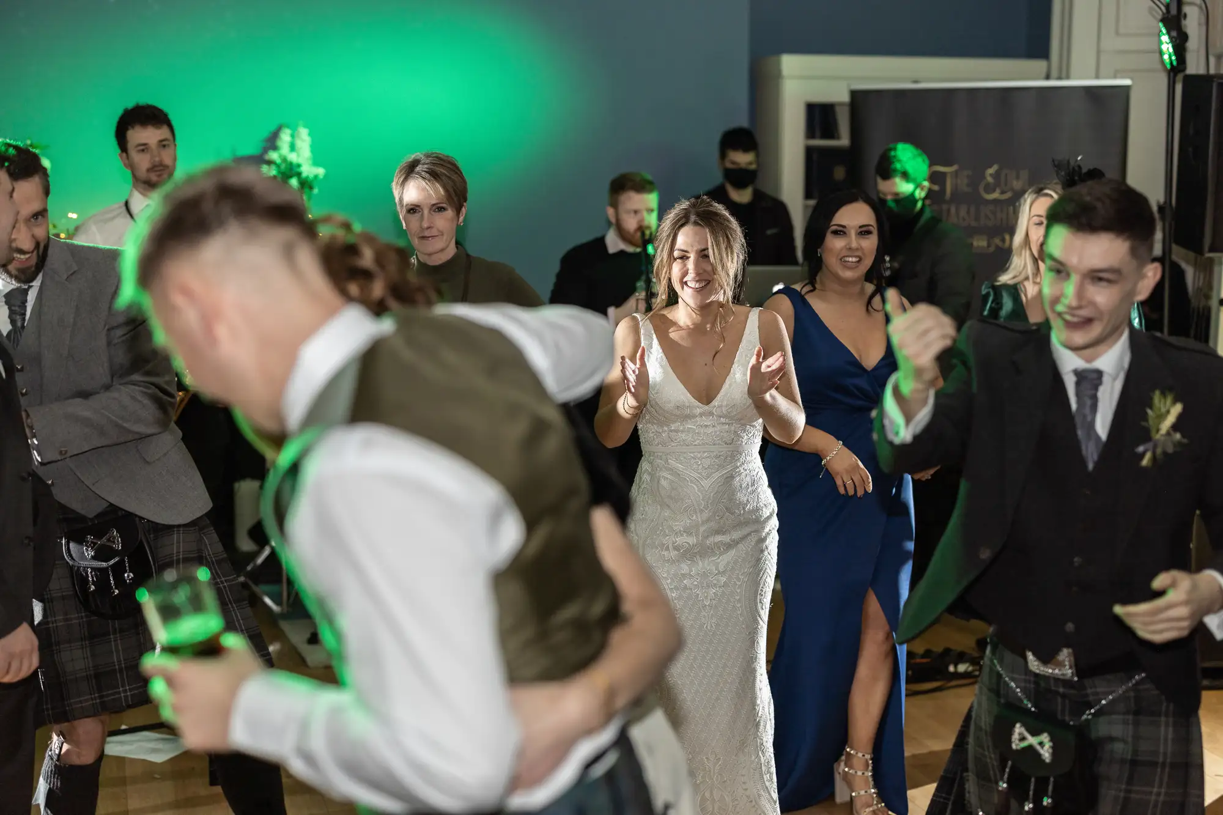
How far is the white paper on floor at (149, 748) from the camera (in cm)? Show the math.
Edge pixels: (106, 738), (184, 750)
Real span ≈ 27.3 cm
Apparent span = sqrt((184 - 106)^2 + (750 - 738)^2) = 79 px
Focal length ≈ 1270 px
Distance = focal length * real span / apparent span = 1270 * 27.3 / 79 = 438.9 cm
